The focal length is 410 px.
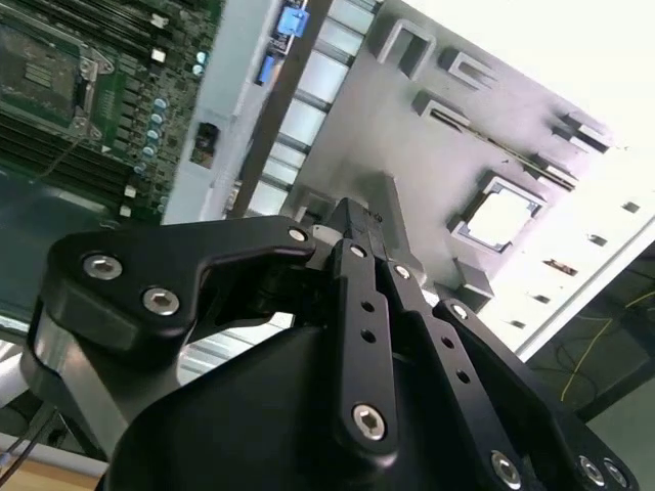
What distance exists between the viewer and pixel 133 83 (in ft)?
0.992

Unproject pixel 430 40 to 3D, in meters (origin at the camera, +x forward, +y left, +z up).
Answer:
(0.260, -0.067, 0.131)

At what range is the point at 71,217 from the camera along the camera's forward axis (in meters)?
0.339

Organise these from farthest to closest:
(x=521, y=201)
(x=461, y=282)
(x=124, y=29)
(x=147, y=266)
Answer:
(x=461, y=282), (x=521, y=201), (x=124, y=29), (x=147, y=266)

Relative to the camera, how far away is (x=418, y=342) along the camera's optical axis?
97 mm

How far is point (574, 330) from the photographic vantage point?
147.9 centimetres

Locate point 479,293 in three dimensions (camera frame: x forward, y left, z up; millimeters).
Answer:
(364, -138, -46)

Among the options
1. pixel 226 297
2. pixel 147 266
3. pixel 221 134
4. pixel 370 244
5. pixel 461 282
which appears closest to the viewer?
pixel 147 266

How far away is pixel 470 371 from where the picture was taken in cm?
8.9

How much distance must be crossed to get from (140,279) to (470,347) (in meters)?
0.084

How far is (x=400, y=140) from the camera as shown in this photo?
1.092ft

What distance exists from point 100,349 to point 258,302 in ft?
0.151

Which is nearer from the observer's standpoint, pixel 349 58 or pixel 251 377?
pixel 251 377

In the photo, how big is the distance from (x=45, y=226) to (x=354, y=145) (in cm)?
25.6

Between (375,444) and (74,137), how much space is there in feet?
1.189

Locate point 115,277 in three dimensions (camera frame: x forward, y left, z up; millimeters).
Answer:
(72, 38, -6)

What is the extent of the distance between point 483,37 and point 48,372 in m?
0.325

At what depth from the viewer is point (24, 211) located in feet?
1.045

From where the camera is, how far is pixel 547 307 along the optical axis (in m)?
0.427

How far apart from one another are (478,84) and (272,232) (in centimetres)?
24.0

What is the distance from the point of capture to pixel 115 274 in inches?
2.86

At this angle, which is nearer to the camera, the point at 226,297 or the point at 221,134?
the point at 226,297

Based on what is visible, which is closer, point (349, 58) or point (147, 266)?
point (147, 266)
